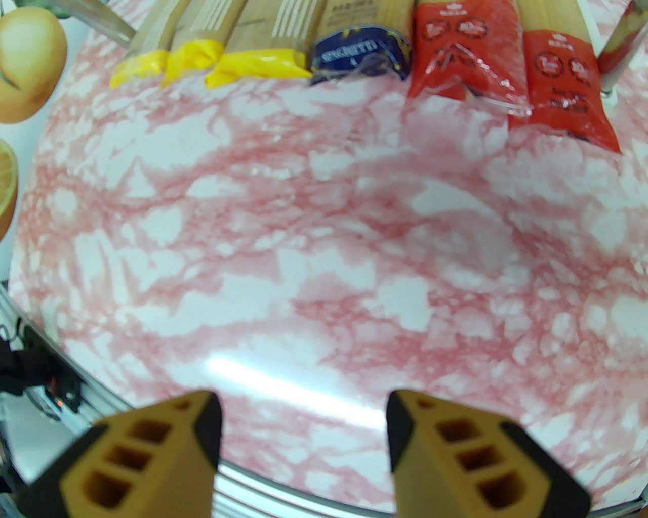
Along the tool axis, the orange bag at pixel column 469, row 54 sits beyond the tool tip by 125 millimeters.
Right now, the yellow spaghetti pack at pixel column 273, row 36 is 228 millimeters from the gripper tips.
The lateral and vertical move bringing the gripper in line with the orange bag at pixel column 469, row 54 is 92 millimeters right and 112 millimeters up.
